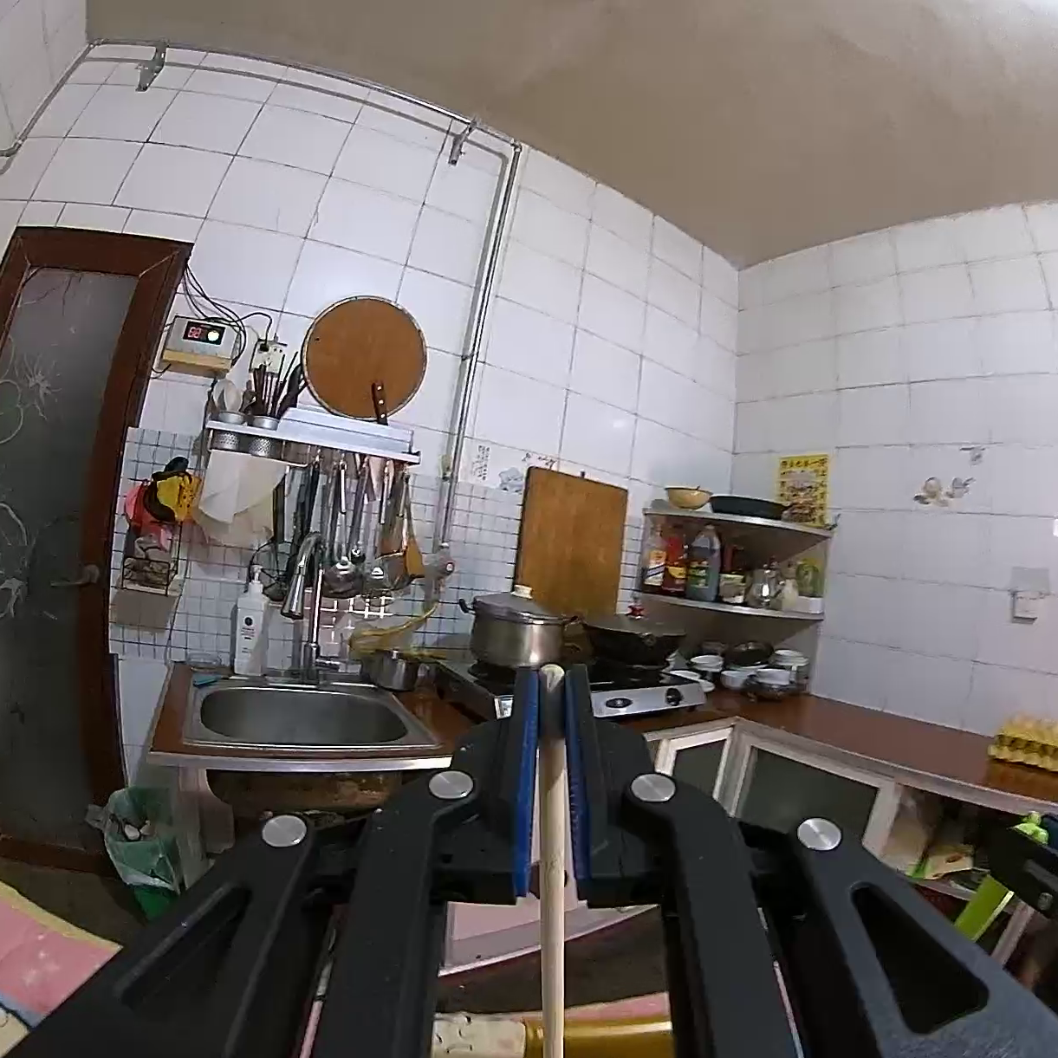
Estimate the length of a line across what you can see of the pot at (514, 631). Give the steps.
True size ≈ 25.0 cm
Edge pixels: (470, 640), (567, 617)
Size in pixels = √((567 - 470)² + (640 - 617)²) = 100 px
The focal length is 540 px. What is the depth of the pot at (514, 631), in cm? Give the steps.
Depth = focal length · true size / size in pixels = 540 · 25.0 / 100 = 135.0 cm
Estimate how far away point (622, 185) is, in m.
1.848
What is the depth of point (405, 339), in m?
1.447
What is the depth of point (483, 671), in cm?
131.2
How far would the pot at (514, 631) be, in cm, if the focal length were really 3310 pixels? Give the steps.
Depth = focal length · true size / size in pixels = 3310 · 25.0 / 100 = 827.5 cm
